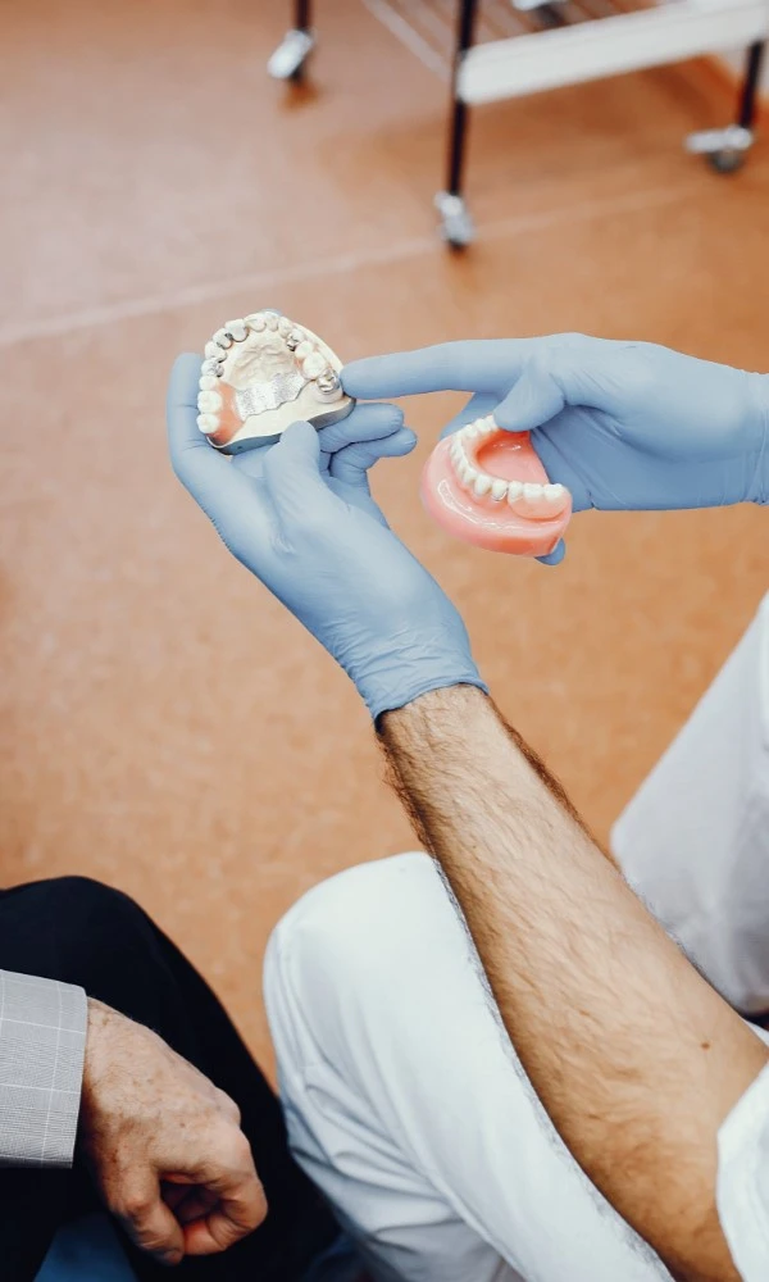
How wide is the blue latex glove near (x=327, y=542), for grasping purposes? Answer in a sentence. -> The blue latex glove near (x=327, y=542) has a width of 8.3 cm.
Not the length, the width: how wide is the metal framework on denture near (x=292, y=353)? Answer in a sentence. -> Side to side, the width of the metal framework on denture near (x=292, y=353) is about 5.3 cm.
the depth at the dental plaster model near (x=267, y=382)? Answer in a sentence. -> The z-distance from the camera to the dental plaster model near (x=267, y=382) is 75.0 cm.
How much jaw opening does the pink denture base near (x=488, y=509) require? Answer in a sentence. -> The pink denture base near (x=488, y=509) has a width of 6.4 cm.
